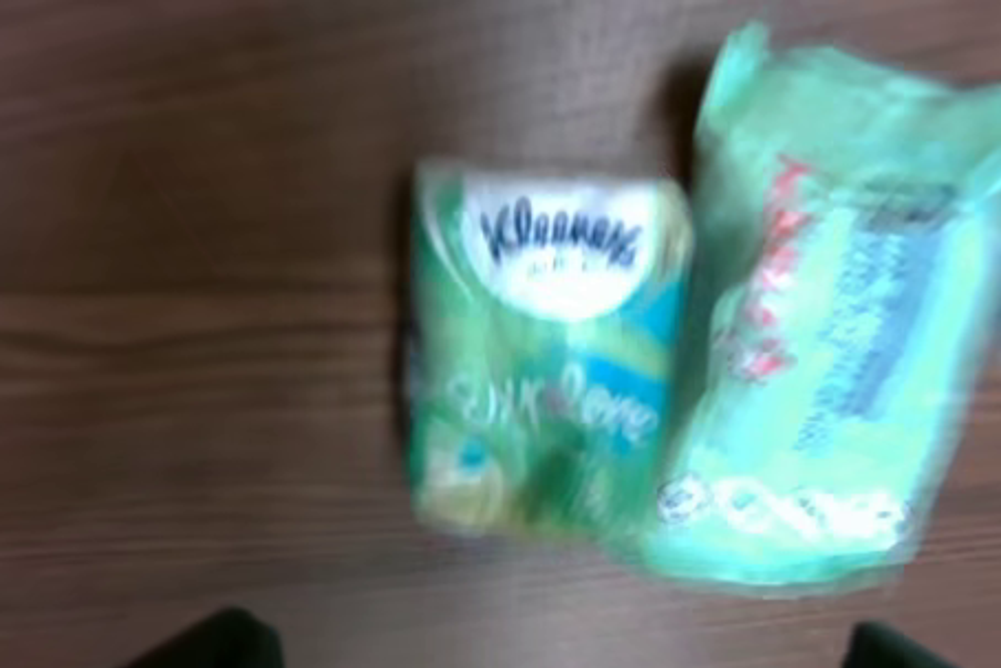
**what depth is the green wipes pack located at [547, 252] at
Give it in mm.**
About 129mm.

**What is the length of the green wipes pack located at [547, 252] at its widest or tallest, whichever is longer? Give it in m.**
It comes to about 0.072m.

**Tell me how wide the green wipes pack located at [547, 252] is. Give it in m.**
Somewhere near 0.049m.

